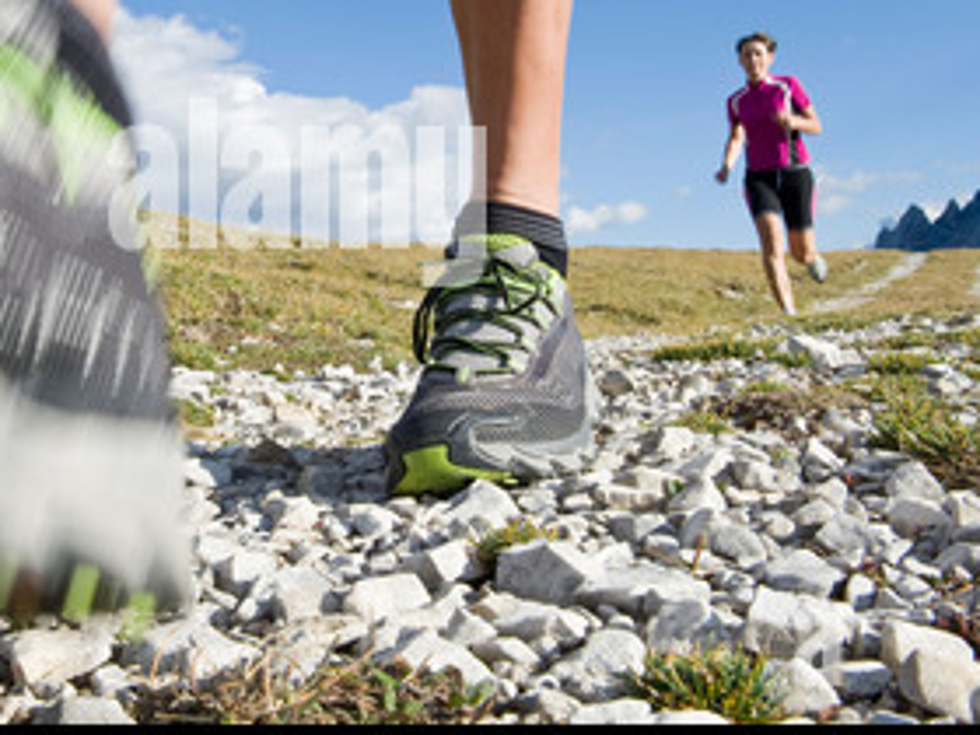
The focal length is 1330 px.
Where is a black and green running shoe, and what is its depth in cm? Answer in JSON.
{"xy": [495, 376], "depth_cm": 83.7}
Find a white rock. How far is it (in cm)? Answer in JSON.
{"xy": [386, 596], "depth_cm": 63.9}
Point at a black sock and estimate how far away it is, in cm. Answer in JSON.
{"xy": [519, 229], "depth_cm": 85.8}
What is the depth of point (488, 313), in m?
0.849
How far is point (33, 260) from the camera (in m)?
0.416
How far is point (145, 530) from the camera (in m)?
0.459
